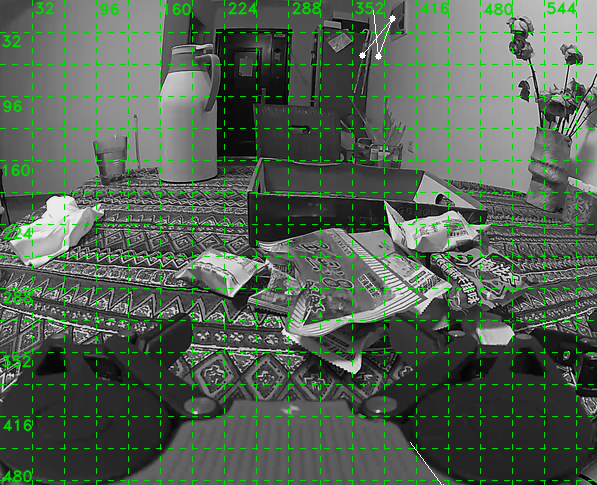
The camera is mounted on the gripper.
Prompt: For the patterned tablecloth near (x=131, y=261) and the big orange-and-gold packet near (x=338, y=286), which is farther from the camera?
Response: Of the two, the patterned tablecloth near (x=131, y=261) and the big orange-and-gold packet near (x=338, y=286), the farther is the patterned tablecloth.

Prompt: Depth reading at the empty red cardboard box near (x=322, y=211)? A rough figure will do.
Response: The distance between the lens and the empty red cardboard box near (x=322, y=211) is 1 ft.

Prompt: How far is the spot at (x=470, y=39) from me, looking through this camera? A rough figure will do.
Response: From the lens, the spot at (x=470, y=39) is about 4 ft away.

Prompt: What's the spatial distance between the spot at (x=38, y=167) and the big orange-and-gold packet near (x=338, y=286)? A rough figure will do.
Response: The actual distance between the spot at (x=38, y=167) and the big orange-and-gold packet near (x=338, y=286) is close to 12 ft.

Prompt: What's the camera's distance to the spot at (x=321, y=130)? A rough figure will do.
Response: Relative to the camera, the spot at (x=321, y=130) sits at a depth of 4 ft.

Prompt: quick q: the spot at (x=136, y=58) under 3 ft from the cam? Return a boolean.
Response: false

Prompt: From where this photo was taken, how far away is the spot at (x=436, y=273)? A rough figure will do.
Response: The spot at (x=436, y=273) is at a depth of 1 ft.

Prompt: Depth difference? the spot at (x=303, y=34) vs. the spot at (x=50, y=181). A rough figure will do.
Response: Relative to the camera, the spot at (x=303, y=34) is deeper than the spot at (x=50, y=181) by 5 ft.

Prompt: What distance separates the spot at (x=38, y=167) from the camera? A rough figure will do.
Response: From the lens, the spot at (x=38, y=167) is about 8 ft away.

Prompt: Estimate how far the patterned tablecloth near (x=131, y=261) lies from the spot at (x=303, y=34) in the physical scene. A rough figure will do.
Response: distance from the spot at (x=303, y=34) to the patterned tablecloth near (x=131, y=261) is roughly 16 ft

